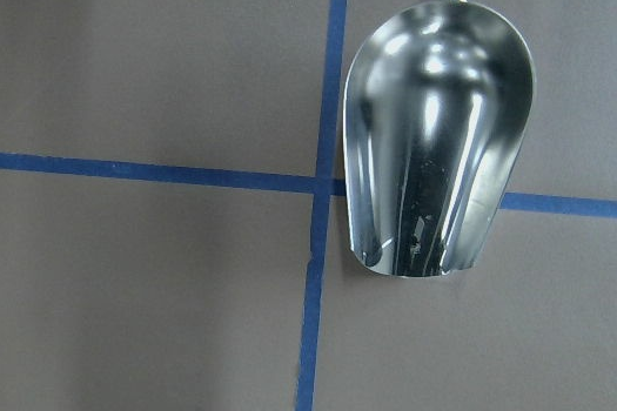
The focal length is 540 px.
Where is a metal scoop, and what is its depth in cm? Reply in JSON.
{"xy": [438, 92], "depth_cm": 29.2}
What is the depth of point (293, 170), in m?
0.326
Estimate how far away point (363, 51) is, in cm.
28.5
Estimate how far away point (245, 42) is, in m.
0.328
